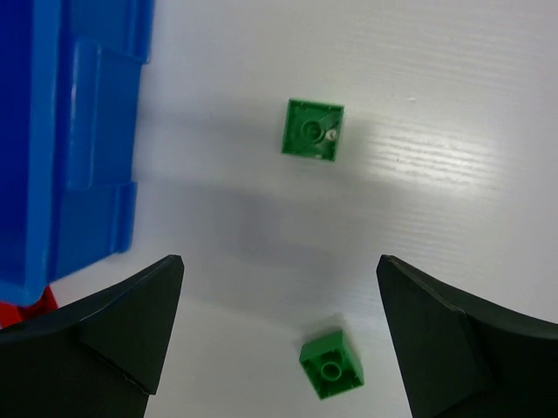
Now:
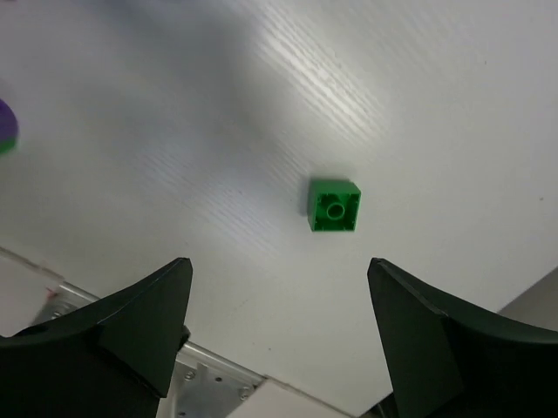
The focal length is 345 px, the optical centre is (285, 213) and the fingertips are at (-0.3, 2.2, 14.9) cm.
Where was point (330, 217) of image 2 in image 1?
[327, 378]
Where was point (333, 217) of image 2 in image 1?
[330, 378]
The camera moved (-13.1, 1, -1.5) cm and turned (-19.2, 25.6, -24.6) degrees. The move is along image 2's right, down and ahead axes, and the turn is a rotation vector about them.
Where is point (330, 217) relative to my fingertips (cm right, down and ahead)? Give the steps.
In image 1: (327, 378)
Lens distortion: small
Without the rotation = (327, 378) rotated by (19.2, -25.6, 24.6) degrees = (126, 230)
Disparity in x = 126 − 330 = -204 px
Pixels from centre = 126 − 285 = -159 px
Depth = (focal length × move right − pixels from centre × move ahead) / disparity = (345 × (-13.1) − (-159) × (-1.5)) / (-204) = (-4519.5 − 238.5) / (-204) = -4758 / (-204) = 23.3 cm
Right of the camera = (x − centre x) × depth / focal length = (330 − 285) × 23.3 / 345 = 3.0 cm
Down from the camera = (y − centre y) × depth / focal length = (217 − 213) × 23.3 / 345 = 0.3 cm
From the fingertips = (right, down, depth) − fingertips = (3.0, 0.3, 23.3) − (-0.3, 2.2, 14.9) = (3.3, -1.9, 8.4) cm
If I closed now, would that point be between the fingertips? no
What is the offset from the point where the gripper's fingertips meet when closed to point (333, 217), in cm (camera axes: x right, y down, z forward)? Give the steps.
In image 1: (330, 378)
Lens distortion: small
Without the rotation = (330, 378) rotated by (19.2, -25.6, 24.6) degrees = (129, 231)
Disparity in x = 129 − 333 = -204 px
Pixels from centre = 129 − 285 = -156 px
Depth = (focal length × move right − pixels from centre × move ahead) / disparity = (345 × (-13.1) − (-156) × (-1.5)) / (-204) = (-4519.5 − 234) / (-204) = -4753.5 / (-204) = 23.3 cm
Right of the camera = (x − centre x) × depth / focal length = (333 − 285) × 23.3 / 345 = 3.2 cm
Down from the camera = (y − centre y) × depth / focal length = (217 − 213) × 23.3 / 345 = 0.3 cm
From the fingertips = (right, down, depth) − fingertips = (3.2, 0.3, 23.3) − (-0.3, 2.2, 14.9) = (3.5, -1.9, 8.4) cm
If I closed now, would that point be between the fingertips? no
